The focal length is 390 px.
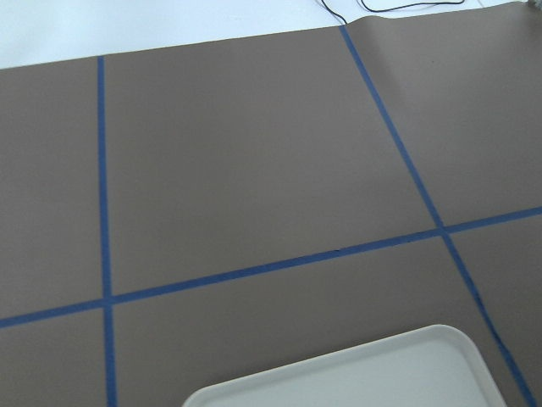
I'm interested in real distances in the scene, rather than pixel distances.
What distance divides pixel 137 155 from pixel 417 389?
1.426 feet

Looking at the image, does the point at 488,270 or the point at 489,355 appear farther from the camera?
the point at 488,270

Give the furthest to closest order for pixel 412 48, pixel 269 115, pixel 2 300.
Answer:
pixel 412 48 > pixel 269 115 > pixel 2 300

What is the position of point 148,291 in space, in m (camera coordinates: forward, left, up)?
(0.439, 0.137, -0.095)

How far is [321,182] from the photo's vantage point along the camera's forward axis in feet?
1.69

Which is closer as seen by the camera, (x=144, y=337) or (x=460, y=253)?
(x=144, y=337)

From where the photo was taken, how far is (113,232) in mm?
474

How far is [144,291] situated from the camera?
439mm

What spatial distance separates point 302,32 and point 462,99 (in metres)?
0.28

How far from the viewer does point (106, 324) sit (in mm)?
420

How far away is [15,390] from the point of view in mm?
387

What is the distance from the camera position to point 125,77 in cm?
60.4

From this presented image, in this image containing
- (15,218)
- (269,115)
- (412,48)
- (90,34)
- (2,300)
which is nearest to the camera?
(2,300)

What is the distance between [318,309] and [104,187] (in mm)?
307

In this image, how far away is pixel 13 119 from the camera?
55.8cm

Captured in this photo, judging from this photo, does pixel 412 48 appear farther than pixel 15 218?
Yes

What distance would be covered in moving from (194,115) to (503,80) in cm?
48.2

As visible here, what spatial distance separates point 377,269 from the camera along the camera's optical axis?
457mm

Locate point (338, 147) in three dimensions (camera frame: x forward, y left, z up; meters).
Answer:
(0.544, -0.092, 0.080)

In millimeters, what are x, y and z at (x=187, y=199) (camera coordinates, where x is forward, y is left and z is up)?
(499, 106, 8)

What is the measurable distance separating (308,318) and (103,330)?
0.717ft

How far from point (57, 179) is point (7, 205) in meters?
0.07

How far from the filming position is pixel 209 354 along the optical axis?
40.7 cm
